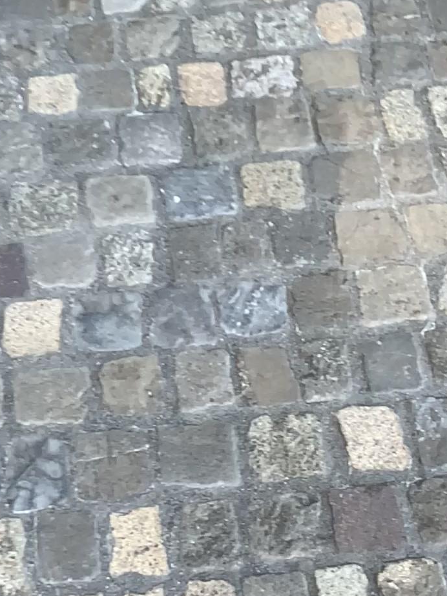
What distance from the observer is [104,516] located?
4.27 feet

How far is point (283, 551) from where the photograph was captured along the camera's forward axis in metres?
1.29

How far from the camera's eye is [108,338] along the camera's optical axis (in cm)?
144

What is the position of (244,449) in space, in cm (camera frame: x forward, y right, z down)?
(136, 3, 20)

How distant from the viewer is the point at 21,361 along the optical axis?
1412mm

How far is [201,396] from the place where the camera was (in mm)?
1396

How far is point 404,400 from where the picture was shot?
1.41m

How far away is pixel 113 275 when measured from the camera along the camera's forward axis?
149 centimetres

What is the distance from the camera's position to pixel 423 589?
50.2 inches

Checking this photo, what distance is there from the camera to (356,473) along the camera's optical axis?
1.35m
